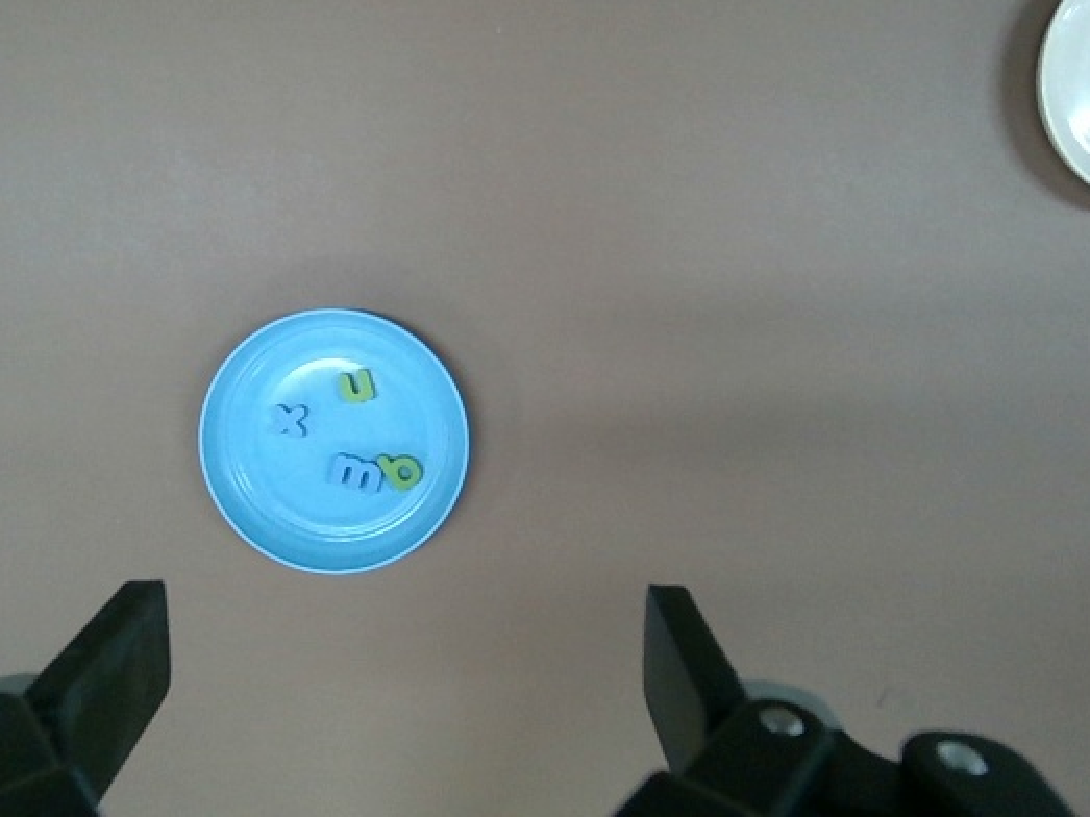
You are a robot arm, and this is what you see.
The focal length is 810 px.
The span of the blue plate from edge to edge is 20 cm.
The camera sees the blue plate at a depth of 62 cm.
